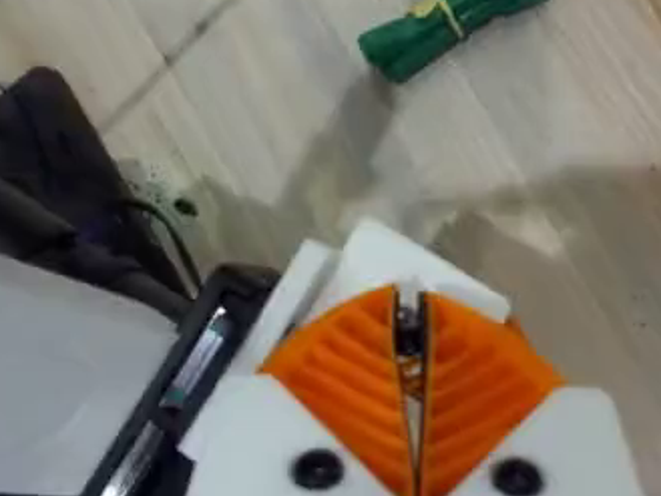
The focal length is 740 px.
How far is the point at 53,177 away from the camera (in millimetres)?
442

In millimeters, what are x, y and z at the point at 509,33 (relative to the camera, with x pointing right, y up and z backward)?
(89, 107, -363)

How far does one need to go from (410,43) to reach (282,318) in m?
0.20

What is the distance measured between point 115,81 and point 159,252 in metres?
0.10

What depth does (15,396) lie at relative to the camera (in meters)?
0.18

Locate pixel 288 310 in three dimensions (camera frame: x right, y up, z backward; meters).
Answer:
(-0.012, -0.018, -0.210)

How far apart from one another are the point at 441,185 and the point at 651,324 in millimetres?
127

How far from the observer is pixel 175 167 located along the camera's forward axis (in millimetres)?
429

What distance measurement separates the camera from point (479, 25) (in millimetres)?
360

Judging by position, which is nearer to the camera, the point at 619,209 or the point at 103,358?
the point at 103,358

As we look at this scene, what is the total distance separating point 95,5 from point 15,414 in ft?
1.02

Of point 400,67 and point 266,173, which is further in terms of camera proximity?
point 266,173

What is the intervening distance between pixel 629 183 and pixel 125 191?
278 millimetres

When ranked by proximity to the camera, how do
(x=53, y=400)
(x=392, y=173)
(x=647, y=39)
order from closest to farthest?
1. (x=53, y=400)
2. (x=647, y=39)
3. (x=392, y=173)

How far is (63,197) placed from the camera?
1.448ft

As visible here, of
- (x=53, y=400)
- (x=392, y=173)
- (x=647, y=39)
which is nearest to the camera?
(x=53, y=400)

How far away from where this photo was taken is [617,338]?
14.05 inches

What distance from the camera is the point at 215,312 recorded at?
21.2 centimetres

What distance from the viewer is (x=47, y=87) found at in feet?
1.45

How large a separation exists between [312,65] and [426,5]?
73 mm

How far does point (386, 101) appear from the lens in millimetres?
386

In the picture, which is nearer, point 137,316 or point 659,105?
point 137,316

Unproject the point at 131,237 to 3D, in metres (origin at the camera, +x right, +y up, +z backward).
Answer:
(-0.111, 0.005, -0.426)
